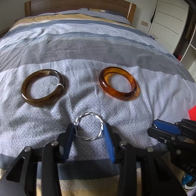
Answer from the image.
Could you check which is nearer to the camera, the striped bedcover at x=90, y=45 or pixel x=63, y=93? pixel x=63, y=93
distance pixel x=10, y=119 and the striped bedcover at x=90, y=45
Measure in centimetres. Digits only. 26.5
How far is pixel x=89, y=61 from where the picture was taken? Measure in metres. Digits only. 0.181
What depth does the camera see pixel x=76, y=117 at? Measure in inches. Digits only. 4.4
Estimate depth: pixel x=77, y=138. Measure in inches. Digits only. 3.8
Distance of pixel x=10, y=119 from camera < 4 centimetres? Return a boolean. False
